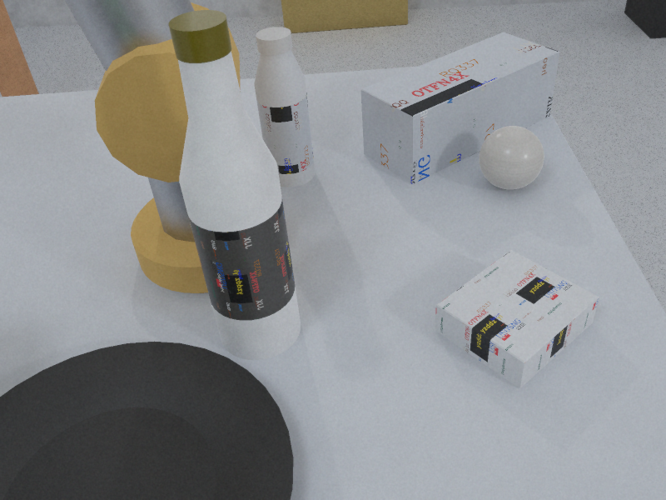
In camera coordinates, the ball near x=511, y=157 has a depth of 0.562 meters.
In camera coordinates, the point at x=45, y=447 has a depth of 0.414 meters.
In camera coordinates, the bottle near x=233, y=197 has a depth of 0.375 meters.
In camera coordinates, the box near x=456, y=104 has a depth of 0.599 meters.
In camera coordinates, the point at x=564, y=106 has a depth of 2.120 meters.
